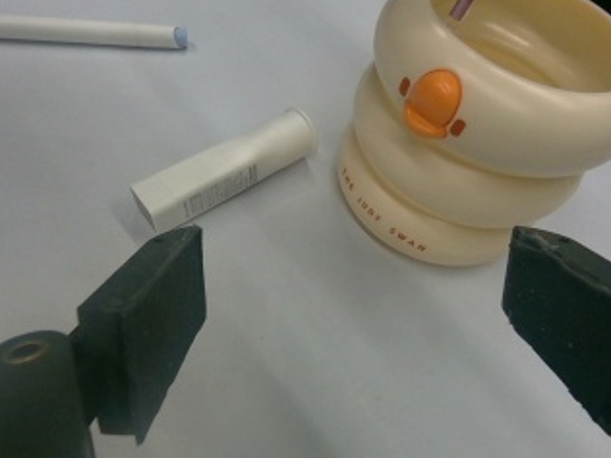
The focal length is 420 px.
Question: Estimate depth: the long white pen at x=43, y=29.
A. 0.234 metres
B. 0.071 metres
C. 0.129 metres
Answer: A.

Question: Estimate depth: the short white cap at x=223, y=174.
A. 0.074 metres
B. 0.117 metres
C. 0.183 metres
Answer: C.

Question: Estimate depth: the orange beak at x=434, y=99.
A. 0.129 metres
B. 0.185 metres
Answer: A.

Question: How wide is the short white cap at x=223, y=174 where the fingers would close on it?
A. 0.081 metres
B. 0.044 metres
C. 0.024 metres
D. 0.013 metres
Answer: C.

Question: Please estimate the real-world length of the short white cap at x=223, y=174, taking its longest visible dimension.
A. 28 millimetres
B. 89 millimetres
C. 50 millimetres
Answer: B.

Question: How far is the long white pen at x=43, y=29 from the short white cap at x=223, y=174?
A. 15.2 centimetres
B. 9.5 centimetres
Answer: A.

